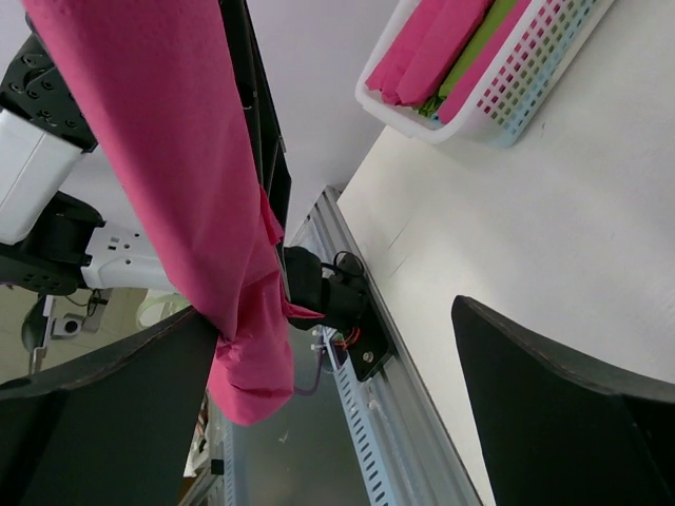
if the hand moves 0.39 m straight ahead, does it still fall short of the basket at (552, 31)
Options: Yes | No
No
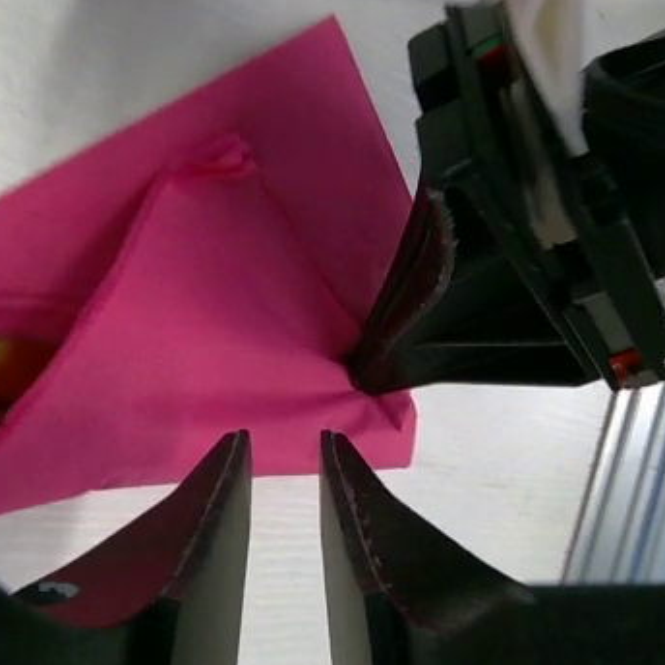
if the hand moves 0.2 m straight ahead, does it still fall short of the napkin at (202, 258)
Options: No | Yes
No
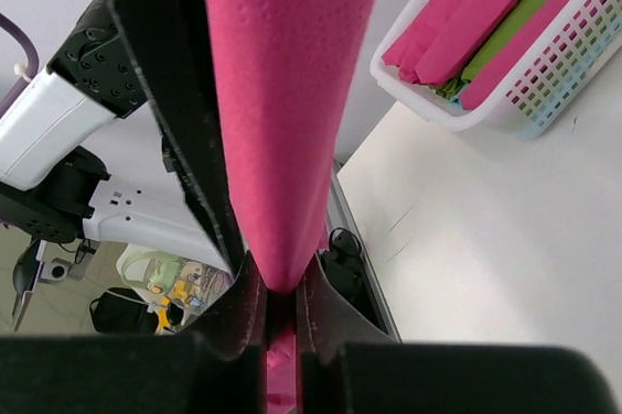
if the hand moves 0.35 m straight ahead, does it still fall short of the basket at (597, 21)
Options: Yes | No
No
